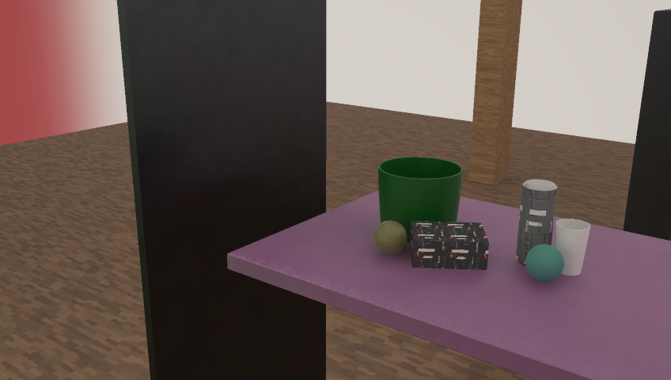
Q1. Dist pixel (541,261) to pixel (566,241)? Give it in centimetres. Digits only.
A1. 6.5

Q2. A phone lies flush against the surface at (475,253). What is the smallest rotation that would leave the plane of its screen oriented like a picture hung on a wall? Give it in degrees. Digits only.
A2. 0

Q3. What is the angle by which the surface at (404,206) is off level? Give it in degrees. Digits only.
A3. 86

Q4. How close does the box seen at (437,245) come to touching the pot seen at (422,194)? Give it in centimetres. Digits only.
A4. 1.0

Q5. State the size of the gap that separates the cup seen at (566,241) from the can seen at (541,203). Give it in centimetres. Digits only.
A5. 0.5

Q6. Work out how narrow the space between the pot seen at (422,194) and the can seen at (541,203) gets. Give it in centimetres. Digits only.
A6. 12.2

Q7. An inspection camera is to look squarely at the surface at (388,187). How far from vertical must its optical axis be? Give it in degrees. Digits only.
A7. 87

